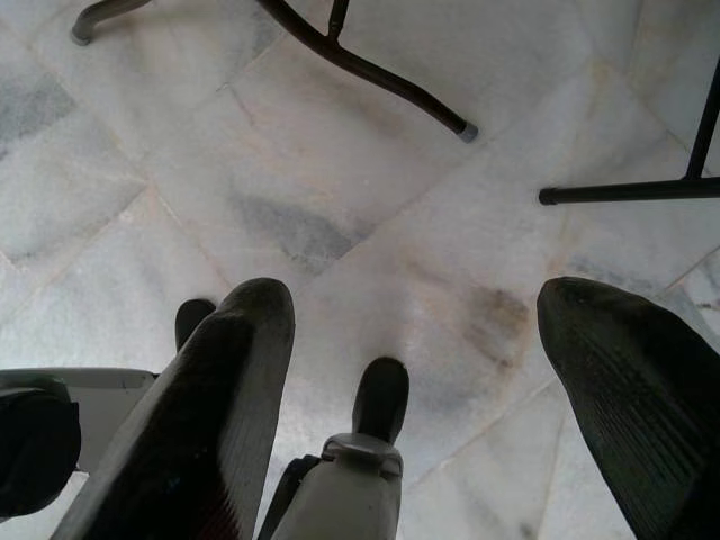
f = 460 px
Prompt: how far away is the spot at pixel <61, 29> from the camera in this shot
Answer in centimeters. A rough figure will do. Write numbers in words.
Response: Seventy-two centimetres

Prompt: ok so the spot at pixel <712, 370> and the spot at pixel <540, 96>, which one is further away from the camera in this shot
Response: The spot at pixel <540, 96>

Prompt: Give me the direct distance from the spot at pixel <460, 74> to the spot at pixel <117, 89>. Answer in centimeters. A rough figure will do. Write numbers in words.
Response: Fifty-three centimetres

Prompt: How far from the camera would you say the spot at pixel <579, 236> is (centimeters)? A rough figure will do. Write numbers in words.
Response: Sixty-five centimetres

